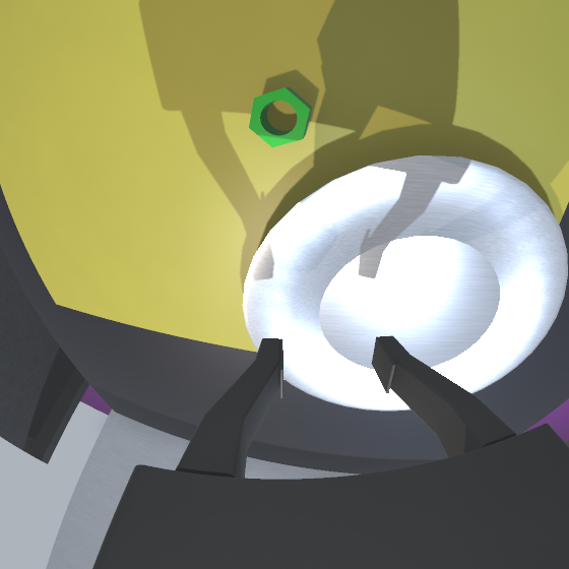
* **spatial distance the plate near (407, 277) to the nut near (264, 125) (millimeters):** 121
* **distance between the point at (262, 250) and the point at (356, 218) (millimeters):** 53
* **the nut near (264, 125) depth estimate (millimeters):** 118
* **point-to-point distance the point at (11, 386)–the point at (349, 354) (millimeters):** 637
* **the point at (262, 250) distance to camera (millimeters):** 153
